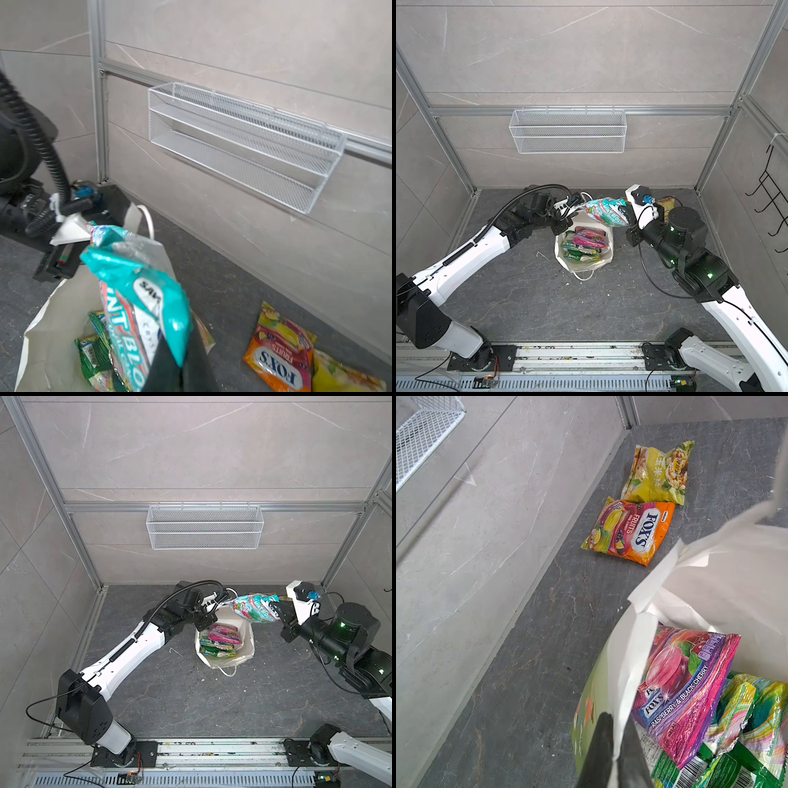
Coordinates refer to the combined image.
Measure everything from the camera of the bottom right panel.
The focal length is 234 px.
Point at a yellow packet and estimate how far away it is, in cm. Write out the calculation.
Position in the image: (658, 473)
Endpoints: (631, 466), (687, 476)
Apparent size = √((687 - 631)² + (476 - 466)²) = 57 px
Real size ≈ 11.7 cm
Distance from the camera = focal length · real size / apparent size = 234 · 11.7 / 57 = 48.0 cm
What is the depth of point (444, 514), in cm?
37.7
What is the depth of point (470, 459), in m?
0.387
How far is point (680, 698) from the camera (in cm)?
19.0
